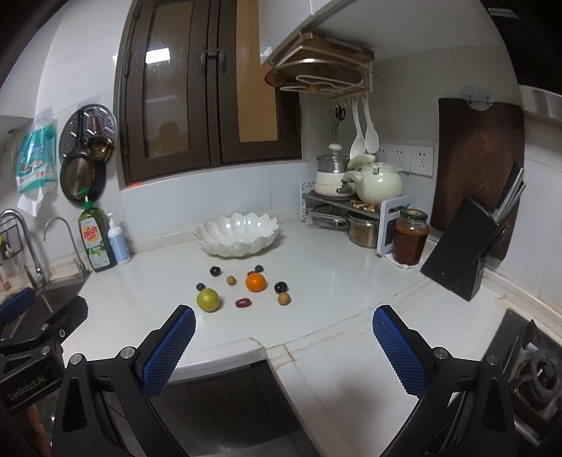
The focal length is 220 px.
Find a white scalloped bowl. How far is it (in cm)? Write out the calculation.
Pixel: (239, 235)
Opposite edges: (199, 243), (279, 225)
Size in the image = sqrt((279 - 199)^2 + (243 - 225)^2) = 82 px
True size: about 26.3 cm
Distance from the camera = focal length * true size / size in the image = 220 * 26.3 / 82 = 70.6 cm
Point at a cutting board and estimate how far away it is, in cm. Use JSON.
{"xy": [463, 162], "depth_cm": 39.4}
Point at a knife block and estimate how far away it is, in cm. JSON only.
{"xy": [455, 264], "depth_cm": 39.4}
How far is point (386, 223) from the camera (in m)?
0.55
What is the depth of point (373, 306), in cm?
41.2
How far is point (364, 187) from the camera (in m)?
0.61
